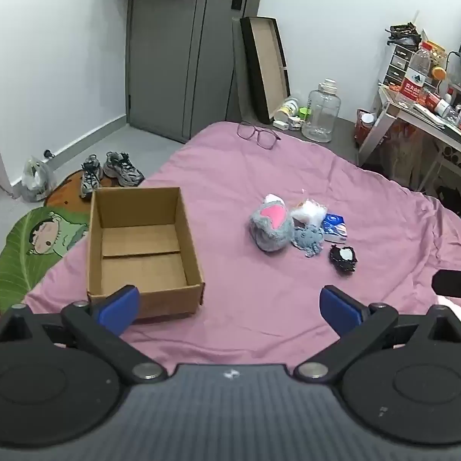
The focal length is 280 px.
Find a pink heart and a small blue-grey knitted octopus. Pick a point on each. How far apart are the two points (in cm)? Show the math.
Pink heart: at (271, 229), depth ≈ 49.3 cm
Small blue-grey knitted octopus: at (310, 239), depth ≈ 53.8 cm
Offset across the image ≈ 8.7 cm
Depth offset = 53.8 - 49.3 = 4.5 cm
Total distance = √(offset across the image² + depth offset²) = √(8.7² + 4.5²) = 9.8 cm
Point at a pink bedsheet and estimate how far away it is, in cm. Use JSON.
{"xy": [272, 309], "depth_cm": 44.4}
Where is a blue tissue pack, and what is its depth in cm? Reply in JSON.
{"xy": [335, 227], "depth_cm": 56.7}
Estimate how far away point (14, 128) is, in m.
0.989
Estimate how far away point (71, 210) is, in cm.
113.7
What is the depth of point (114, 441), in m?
0.037
